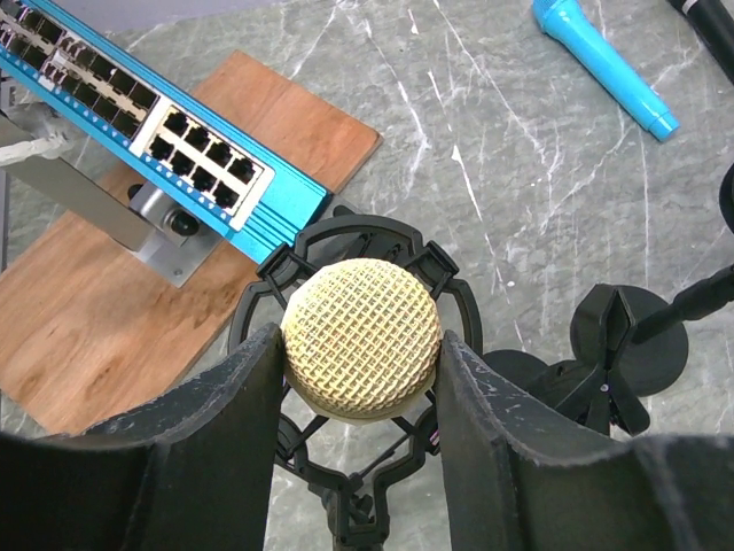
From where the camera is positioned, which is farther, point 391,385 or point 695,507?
point 391,385

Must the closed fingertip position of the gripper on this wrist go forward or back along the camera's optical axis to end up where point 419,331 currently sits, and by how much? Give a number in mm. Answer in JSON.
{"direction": "back", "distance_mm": 20}

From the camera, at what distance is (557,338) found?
48.1 centimetres

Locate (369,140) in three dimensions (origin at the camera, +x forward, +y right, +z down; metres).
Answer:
(0.558, 0.004, -0.151)

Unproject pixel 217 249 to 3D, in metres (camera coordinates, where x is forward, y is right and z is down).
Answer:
(0.517, -0.154, -0.026)

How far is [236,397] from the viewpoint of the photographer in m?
0.093

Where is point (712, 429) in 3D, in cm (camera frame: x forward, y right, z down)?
(44.3, 32.2, 14.4)

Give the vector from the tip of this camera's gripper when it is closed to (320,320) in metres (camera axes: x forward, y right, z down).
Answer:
(-0.020, -0.011, -0.007)

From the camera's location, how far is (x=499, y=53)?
0.612 metres

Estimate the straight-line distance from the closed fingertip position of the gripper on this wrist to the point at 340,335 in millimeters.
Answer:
23

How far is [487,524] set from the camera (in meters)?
0.072

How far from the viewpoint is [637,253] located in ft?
1.669

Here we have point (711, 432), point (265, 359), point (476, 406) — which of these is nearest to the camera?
point (476, 406)

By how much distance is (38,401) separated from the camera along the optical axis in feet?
1.537

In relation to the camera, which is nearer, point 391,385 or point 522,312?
point 391,385

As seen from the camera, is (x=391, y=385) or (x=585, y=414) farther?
(x=585, y=414)

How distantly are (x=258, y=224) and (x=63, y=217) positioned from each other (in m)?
0.430

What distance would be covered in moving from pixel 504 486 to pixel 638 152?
59.5cm

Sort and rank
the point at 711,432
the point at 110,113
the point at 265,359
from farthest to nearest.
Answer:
the point at 711,432 → the point at 110,113 → the point at 265,359

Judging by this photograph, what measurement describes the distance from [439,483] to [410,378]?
35.7cm

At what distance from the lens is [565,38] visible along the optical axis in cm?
58.8

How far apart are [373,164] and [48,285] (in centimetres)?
36.1

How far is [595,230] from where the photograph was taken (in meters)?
0.520

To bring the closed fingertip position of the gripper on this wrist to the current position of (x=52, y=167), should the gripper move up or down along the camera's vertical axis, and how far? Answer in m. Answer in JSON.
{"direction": "up", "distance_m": 0.093}

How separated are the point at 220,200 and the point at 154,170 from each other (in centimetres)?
3.9

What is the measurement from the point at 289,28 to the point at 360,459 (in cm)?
53.0

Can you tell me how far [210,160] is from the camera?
0.226 m
